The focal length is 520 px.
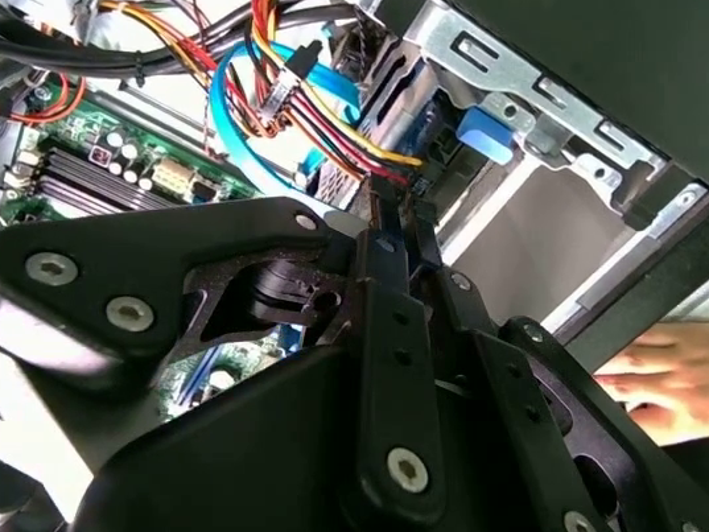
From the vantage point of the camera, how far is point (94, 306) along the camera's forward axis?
69 mm

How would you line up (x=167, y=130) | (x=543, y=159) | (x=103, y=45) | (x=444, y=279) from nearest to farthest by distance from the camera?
(x=444, y=279)
(x=543, y=159)
(x=103, y=45)
(x=167, y=130)

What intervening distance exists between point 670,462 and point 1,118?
0.299 m

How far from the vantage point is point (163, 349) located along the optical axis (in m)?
0.069

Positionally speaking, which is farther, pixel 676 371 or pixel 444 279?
pixel 676 371

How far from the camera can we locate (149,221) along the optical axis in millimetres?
88

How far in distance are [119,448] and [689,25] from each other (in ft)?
0.486

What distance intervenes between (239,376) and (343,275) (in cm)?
33.5

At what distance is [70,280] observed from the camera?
2.78 inches

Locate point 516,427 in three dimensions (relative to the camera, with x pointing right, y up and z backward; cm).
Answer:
(2.5, -2.5, -8.0)

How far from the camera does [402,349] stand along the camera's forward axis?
0.277 ft

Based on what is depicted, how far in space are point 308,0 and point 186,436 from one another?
20.0 centimetres

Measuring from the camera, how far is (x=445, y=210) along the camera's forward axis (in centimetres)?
17.7

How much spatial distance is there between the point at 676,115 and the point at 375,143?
3.47 inches

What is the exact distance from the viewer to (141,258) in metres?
0.080

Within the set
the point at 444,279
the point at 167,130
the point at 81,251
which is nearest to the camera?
the point at 81,251

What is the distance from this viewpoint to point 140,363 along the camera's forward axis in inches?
2.65

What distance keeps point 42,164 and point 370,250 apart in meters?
0.269

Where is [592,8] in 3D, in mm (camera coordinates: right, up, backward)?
(56, 61, -120)

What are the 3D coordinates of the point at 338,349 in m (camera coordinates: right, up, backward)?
(-0.003, -0.014, -0.090)

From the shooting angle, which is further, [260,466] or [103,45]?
[103,45]

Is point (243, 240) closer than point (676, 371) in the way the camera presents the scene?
Yes

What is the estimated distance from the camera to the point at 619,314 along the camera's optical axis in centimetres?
17.5
